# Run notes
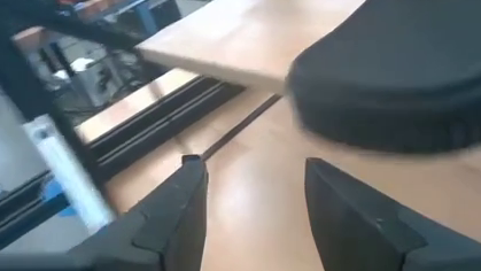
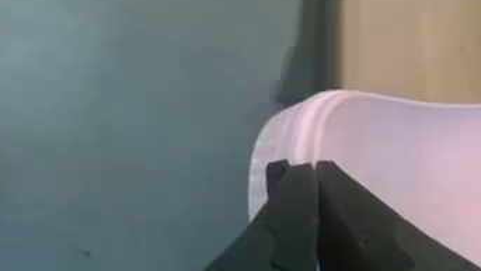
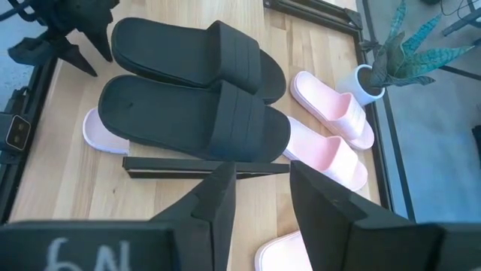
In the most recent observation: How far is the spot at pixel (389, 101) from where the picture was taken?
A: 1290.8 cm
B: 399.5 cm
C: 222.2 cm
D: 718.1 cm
C
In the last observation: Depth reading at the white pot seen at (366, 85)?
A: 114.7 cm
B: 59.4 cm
B
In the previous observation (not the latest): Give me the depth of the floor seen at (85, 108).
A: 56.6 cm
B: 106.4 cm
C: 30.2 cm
B
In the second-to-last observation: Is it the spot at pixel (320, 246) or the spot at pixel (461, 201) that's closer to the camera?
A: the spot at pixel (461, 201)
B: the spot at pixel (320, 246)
B
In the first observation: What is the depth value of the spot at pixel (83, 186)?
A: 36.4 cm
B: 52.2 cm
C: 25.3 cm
A
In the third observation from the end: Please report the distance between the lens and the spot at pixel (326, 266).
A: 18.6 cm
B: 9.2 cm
B
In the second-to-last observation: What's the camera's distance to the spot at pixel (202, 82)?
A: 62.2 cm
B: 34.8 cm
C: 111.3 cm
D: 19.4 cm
C
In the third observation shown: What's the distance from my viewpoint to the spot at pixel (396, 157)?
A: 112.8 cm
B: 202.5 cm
B
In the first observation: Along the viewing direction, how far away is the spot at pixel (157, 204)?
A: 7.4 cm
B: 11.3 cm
A
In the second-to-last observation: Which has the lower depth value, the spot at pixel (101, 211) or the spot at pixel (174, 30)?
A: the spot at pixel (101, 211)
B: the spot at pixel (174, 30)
A
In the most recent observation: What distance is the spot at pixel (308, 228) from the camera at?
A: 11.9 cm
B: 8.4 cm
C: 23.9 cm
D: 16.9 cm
B
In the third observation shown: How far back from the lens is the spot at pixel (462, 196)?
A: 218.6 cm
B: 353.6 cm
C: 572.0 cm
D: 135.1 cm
A
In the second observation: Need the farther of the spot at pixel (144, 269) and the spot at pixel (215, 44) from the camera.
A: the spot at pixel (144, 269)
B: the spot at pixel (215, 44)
B
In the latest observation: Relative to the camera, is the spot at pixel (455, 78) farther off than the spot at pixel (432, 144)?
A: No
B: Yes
B
